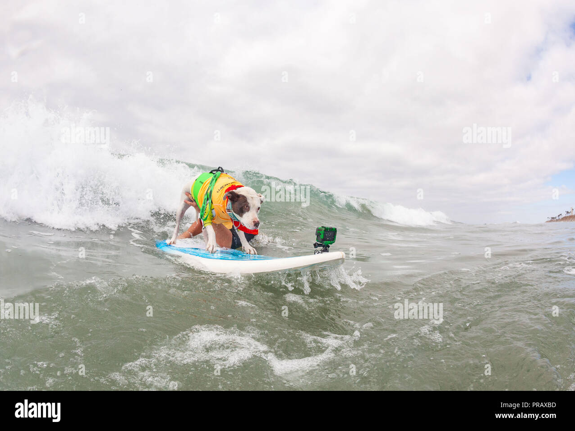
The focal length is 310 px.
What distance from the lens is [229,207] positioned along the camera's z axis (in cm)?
544

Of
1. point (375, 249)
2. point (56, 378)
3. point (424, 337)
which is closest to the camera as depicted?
point (56, 378)

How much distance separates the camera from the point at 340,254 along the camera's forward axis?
449cm

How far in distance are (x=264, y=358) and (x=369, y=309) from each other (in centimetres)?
182

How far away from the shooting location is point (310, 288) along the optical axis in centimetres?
471

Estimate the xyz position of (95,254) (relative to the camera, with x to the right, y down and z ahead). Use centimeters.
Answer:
(-350, 70, 571)

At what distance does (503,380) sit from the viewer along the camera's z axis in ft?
8.17

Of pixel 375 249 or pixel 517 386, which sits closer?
pixel 517 386

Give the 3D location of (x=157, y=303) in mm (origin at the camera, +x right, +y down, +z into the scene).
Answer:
(-1528, 1034, 3673)

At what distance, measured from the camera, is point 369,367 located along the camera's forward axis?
2684 mm

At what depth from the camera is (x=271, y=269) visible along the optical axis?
470 cm

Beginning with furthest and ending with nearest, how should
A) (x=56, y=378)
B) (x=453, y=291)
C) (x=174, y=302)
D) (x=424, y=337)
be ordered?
(x=453, y=291) → (x=174, y=302) → (x=424, y=337) → (x=56, y=378)

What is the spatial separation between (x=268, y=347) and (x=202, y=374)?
69 cm

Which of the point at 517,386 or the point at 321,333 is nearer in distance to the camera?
the point at 517,386

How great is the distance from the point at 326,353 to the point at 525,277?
428 centimetres

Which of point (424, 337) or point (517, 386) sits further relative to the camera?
point (424, 337)

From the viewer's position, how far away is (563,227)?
54.3 feet

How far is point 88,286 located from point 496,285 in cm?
576

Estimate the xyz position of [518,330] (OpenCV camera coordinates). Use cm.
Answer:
(237, 118, 324)

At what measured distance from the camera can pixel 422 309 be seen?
13.2 feet

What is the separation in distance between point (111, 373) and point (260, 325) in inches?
57.9

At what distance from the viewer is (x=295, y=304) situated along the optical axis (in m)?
4.15

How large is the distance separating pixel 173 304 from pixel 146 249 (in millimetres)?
3394
